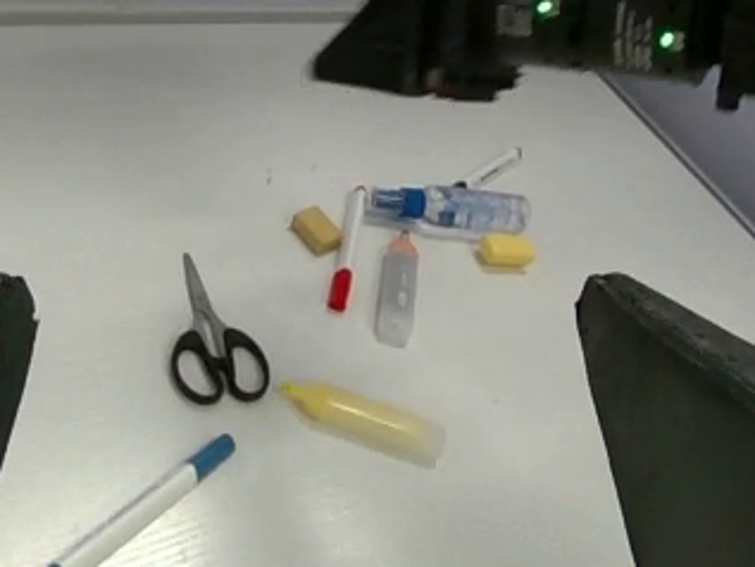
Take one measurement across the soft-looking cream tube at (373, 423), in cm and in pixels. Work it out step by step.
Actual span ≈ 10.1 cm
Endpoints: (283, 391), (442, 448)
Apparent span = √((442 - 283)² + (448 - 391)²) = 169 px
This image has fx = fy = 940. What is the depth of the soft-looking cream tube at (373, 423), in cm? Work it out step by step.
Depth = focal length · actual span / apparent span = 940 · 10.1 / 169 = 56.2 cm
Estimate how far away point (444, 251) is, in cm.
69.3
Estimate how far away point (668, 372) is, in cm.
11.3
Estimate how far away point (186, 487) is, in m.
0.481
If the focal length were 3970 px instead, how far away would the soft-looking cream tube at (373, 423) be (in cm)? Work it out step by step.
Depth = focal length · actual span / apparent span = 3970 · 10.1 / 169 = 237.3 cm
